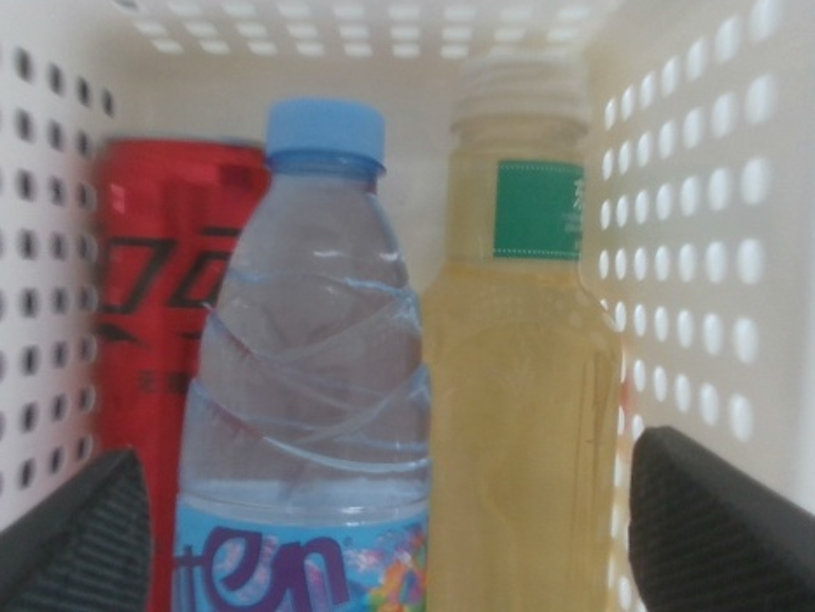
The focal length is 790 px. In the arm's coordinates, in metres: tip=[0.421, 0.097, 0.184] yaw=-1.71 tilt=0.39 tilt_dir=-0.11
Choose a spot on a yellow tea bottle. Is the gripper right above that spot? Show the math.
Yellow tea bottle: at (522, 385)
Going straight down, the gripper lands at: (394, 431)
Offset right in the picture ≈ 0.035 m
Offset up in the picture ≈ 0.008 m
Picture right, in the arm's axes = (cos(yaw), sin(yaw)) = (cos(-1.71), sin(-1.71)) = (-0.139, -0.990)
Picture up, in the arm's axes = (-sin(yaw), cos(yaw)) = (0.990, -0.139)
Move = offset right × picture right + offset up × picture up = 0.035 × (-0.139, -0.990) + 0.008 × (0.990, -0.139) = (0.003, -0.036) m
Goal = tip + move = (0.421, 0.097) + (0.003, -0.036) = (0.424, 0.061) m
Length of the move = √(0.003² + (-0.036)²) = 0.036 m
Lined up (within 0.02 m)? 0.036 ≥ 0.02, so no
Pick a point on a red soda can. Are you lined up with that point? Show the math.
Red soda can: at (161, 333)
Going straight down, the gripper lands at: (394, 431)
Offset right in the picture ≈ -0.069 m
Offset up in the picture ≈ 0.025 m
Picture right, in the arm's axes = (cos(yaw), sin(yaw)) = (cos(-1.71), sin(-1.71)) = (-0.139, -0.990)
Picture up, in the arm's axes = (-sin(yaw), cos(yaw)) = (0.990, -0.139)
Move = offset right × picture right + offset up × picture up = -0.069 × (-0.139, -0.990) + 0.025 × (0.990, -0.139) = (0.034, 0.065) m
Goal = tip + move = (0.421, 0.097) + (0.034, 0.065) = (0.455, 0.162) m
Length of the move = √(0.034² + 0.065²) = 0.073 m
Lined up (within 0.02 m)? 0.073 ≥ 0.02, so no
